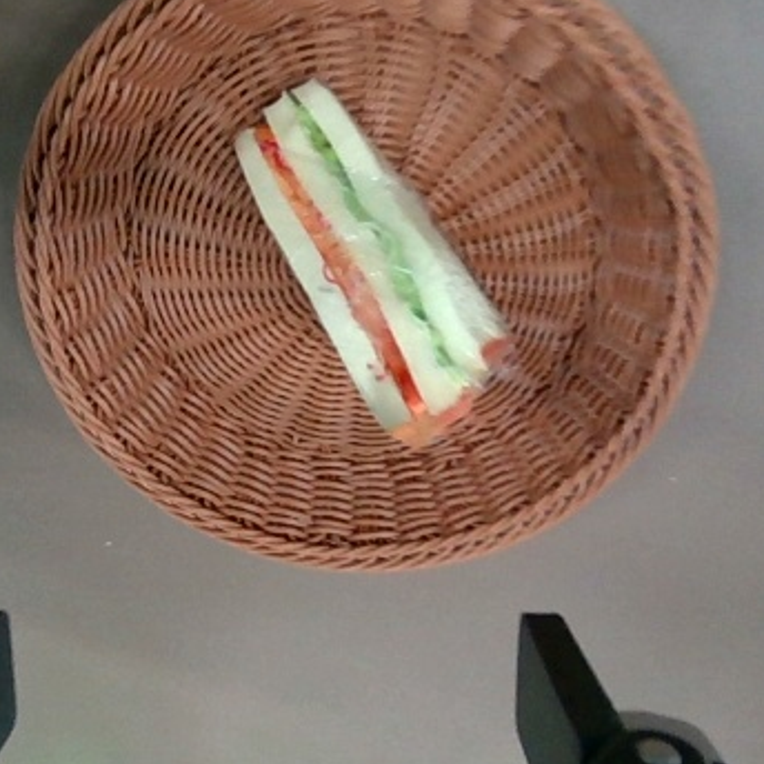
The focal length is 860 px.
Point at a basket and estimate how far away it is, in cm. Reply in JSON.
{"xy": [540, 132], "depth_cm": 36.9}
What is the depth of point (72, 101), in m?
0.34
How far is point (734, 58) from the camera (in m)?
0.36
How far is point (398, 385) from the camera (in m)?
0.30
